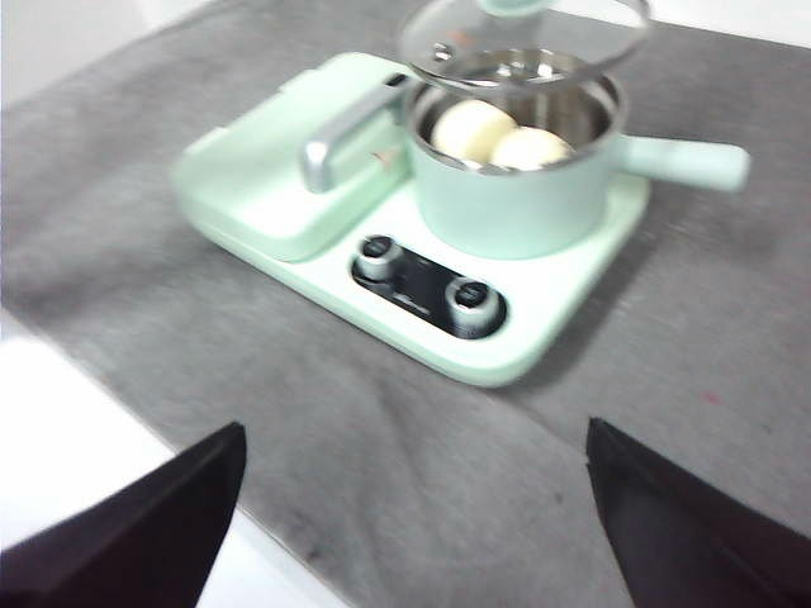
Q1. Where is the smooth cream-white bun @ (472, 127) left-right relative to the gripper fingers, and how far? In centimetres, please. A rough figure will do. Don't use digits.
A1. Right: four centimetres.

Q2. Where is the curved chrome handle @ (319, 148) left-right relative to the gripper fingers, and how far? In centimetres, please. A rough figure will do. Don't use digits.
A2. Left: seven centimetres.

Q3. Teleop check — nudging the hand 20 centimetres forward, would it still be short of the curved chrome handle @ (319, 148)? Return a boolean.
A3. True

